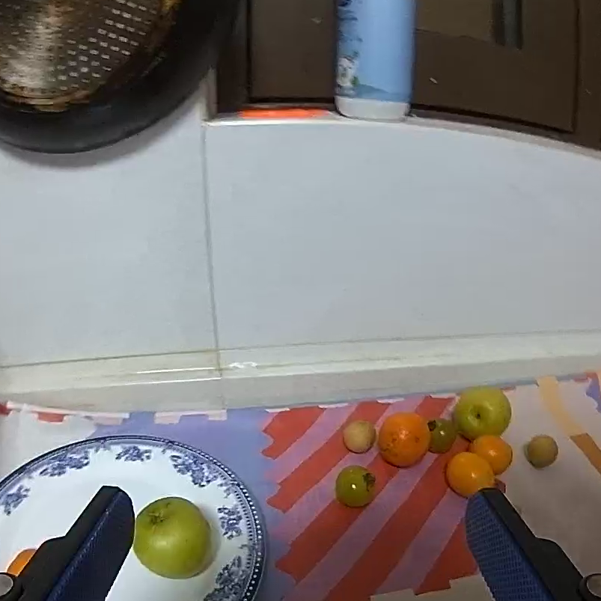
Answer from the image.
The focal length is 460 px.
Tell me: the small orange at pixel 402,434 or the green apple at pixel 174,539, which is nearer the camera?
the green apple

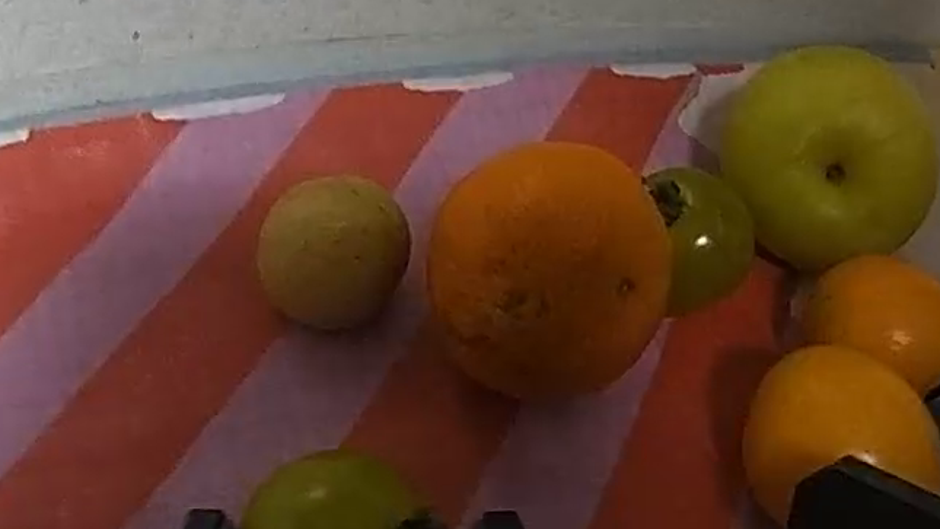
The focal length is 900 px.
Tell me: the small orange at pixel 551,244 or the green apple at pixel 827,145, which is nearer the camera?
the small orange

